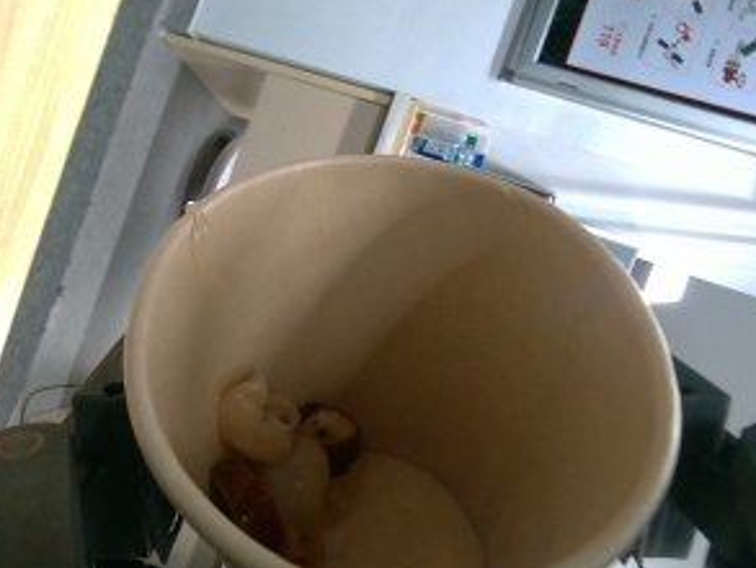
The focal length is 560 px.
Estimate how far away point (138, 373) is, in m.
0.069
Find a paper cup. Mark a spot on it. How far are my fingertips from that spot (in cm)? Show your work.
Where the fingertips would meet: pixel (367, 329), depth ≈ 11.2 cm
Paper cup: pixel (372, 277), depth ≈ 12.1 cm
Forward = object depth - fingertip depth = 12.1 - 11.2 = 0.9 cm
Right of the fingertips ≈ 0.2 cm
Down from the fingertips ≈ -1.1 cm
Straight-line distance = √(forward² + right² + down²) = √(0.9² + 0.2² + (-1.1)²) = 1.4 cm
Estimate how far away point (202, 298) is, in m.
0.091
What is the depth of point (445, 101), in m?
1.426
